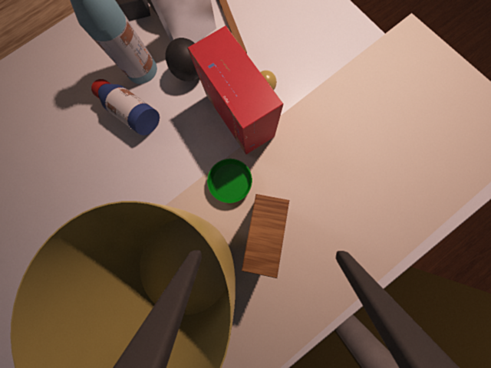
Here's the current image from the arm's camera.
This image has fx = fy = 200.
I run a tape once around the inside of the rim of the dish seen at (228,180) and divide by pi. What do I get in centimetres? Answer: 6.2cm
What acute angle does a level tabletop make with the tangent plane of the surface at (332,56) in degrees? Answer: 0 deg
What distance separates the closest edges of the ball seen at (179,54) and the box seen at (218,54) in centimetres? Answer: 2.1cm
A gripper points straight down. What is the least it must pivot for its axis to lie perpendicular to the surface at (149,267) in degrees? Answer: 0 deg
